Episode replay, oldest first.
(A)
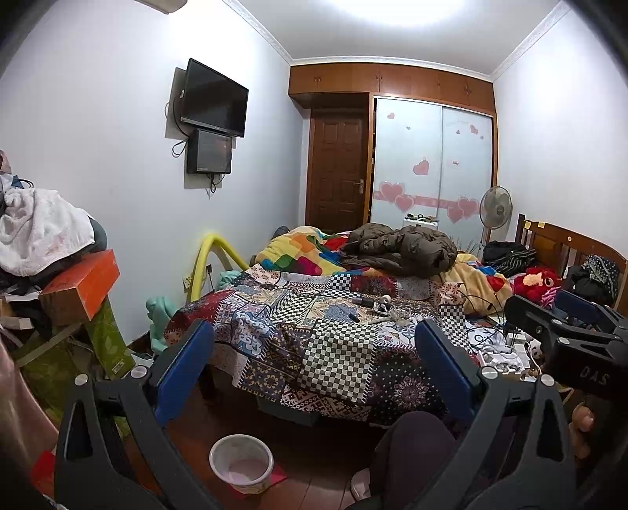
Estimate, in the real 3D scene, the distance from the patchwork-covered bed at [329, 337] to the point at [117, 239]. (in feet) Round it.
4 feet.
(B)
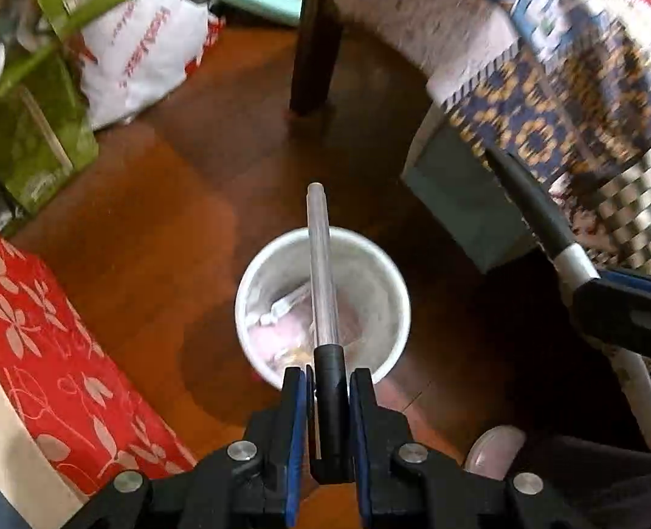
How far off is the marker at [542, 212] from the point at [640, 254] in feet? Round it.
1 foot.
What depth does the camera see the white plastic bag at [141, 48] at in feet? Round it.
2 feet.
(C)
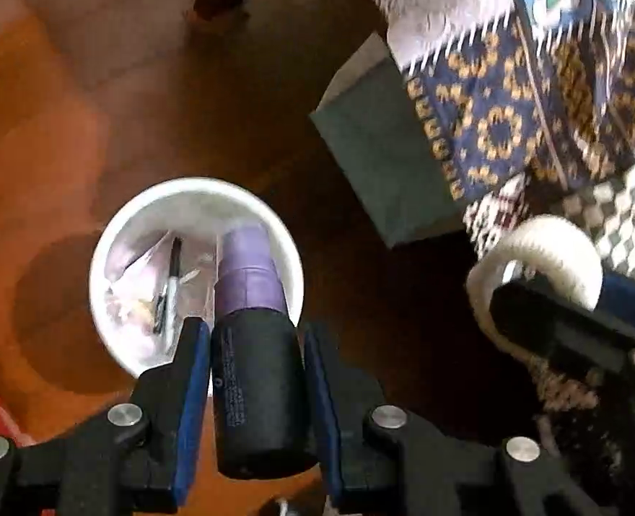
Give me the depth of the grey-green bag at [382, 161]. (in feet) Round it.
2 feet.
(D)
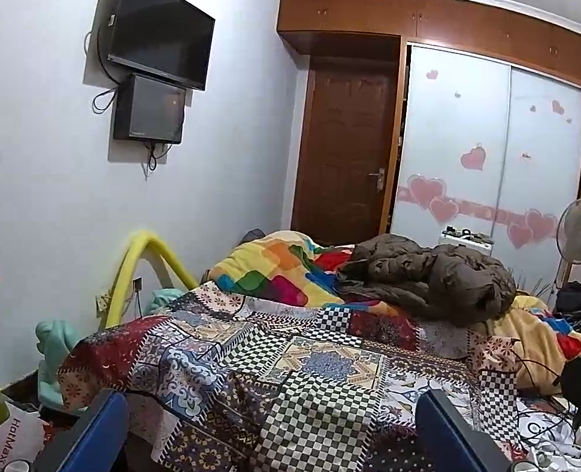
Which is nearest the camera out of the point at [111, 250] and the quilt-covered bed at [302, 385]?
The quilt-covered bed at [302, 385].
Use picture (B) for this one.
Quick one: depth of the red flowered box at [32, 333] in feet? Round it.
1 foot.
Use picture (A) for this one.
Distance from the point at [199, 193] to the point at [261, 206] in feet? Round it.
3 feet.
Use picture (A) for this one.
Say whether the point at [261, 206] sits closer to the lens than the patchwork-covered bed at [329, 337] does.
No.
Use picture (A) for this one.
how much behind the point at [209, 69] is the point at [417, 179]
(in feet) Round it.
4 feet.
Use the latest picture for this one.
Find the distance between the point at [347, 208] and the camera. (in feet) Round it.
11 feet.
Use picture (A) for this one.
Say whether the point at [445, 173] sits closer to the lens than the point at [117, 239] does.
No.
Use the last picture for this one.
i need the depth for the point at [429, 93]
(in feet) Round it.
8 feet.
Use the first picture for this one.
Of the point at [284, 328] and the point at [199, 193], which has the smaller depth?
The point at [284, 328].
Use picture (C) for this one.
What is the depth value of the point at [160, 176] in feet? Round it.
2 feet.
